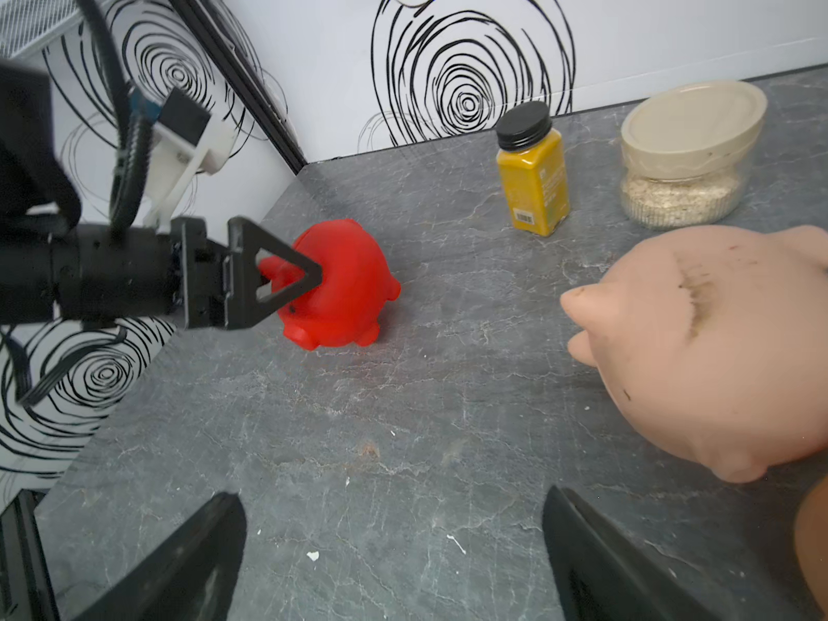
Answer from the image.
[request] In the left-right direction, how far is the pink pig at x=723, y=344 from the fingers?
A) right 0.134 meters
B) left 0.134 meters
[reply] A)
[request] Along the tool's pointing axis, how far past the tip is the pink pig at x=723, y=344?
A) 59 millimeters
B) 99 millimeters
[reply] A)
